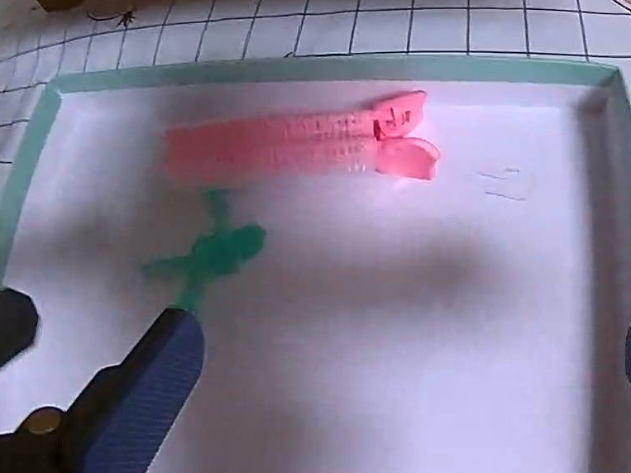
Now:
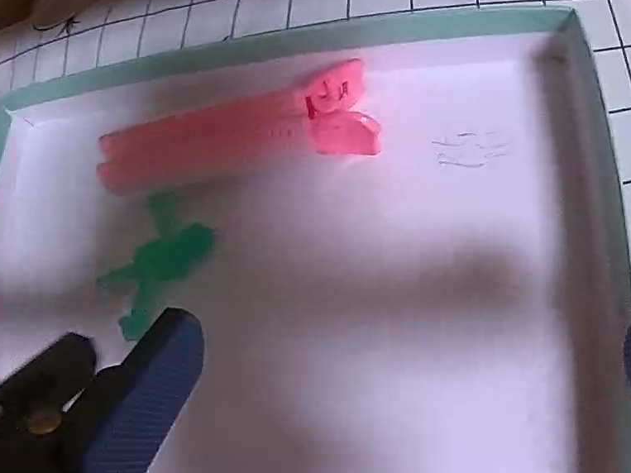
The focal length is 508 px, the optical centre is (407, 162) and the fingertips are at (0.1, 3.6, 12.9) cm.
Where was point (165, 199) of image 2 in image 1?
[222, 199]
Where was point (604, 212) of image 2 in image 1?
[630, 250]
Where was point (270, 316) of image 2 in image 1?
[313, 317]
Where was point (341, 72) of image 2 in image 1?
[406, 101]
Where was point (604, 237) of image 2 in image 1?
[628, 272]
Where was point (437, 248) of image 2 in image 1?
[475, 268]
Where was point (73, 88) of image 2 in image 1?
[131, 82]
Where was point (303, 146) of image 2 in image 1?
[364, 165]
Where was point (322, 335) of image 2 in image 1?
[361, 337]
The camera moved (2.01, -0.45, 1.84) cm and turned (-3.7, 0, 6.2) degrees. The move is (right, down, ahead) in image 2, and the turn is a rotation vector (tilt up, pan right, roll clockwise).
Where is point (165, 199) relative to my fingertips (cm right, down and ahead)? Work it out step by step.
In image 1: (222, 199)
Lens distortion: too large to triangulate
Depth ≈ 19.9 cm
Right of the camera ≈ -10.3 cm
Down from the camera ≈ 1.6 cm
From the fingertips = (right, down, depth) − fingertips = (-10.3, 1.6, 19.9) − (0.1, 3.6, 12.9) = (-10.4, -2.0, 7.0) cm
Between the fingers? no
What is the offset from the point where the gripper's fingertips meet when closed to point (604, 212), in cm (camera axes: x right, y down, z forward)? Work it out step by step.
In image 1: (630, 250)
Lens distortion: too large to triangulate
Depth ≈ 15.7 cm
Right of the camera ≈ 6.4 cm
Down from the camera ≈ 1.6 cm
From the fingertips = (right, down, depth) − fingertips = (6.4, 1.6, 15.7) − (0.1, 3.6, 12.9) = (6.3, -2.0, 2.8) cm
Between the fingers? no
